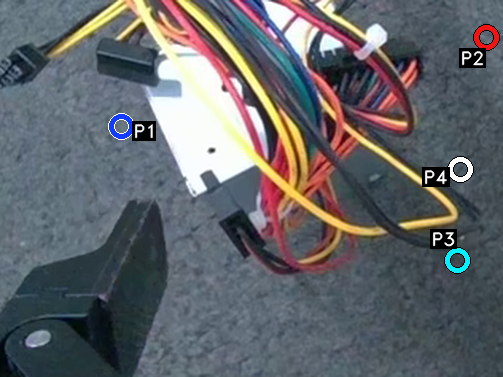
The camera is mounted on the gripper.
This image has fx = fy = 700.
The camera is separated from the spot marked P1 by 48.0 cm.
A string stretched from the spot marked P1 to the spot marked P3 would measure 23.8 cm.
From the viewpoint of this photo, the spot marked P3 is 39.8 cm away.
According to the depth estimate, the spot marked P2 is 42.3 cm from the camera.
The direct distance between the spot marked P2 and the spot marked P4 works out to 8.8 cm.
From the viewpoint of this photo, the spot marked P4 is 40.9 cm away.
